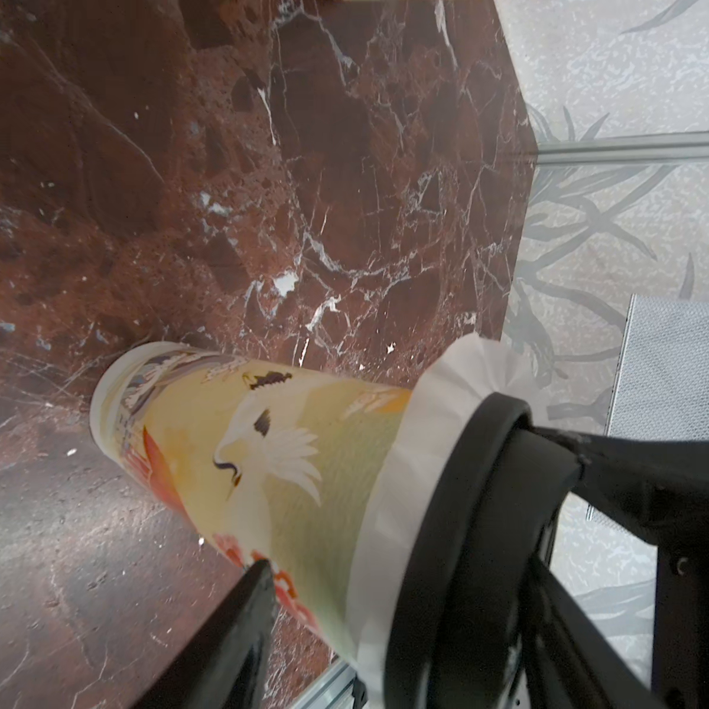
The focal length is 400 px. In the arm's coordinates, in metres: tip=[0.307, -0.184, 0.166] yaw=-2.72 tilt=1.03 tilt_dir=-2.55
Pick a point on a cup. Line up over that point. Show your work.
Cup: pixel (269, 467)
Going straight down, the gripper lands at: (149, 452)
Offset right in the picture ≈ -0.001 m
Offset up in the picture ≈ 0.017 m, ignoring height (the point only appears below the landing spot because of the viewpoint)
Picture right, in the arm's axes = (cos(yaw), sin(yaw)) = (cos(-2.72), sin(-2.72)) = (-0.912, -0.409)
Picture up, in the arm's axes = (-sin(yaw), cos(yaw)) = (0.409, -0.912)
Move = offset right * picture right + offset up * picture up = -0.001 * (-0.912, -0.409) + 0.017 * (0.409, -0.912) = (0.008, -0.015) m
Target = tip + move = (0.307, -0.184) + (0.008, -0.015) = (0.315, -0.199) m
Distance to move = sqrt(0.008^2 + (-0.015)^2) = 0.017 m
Lined up before the move (within 0.02 m)? 0.017 < 0.02, so yes
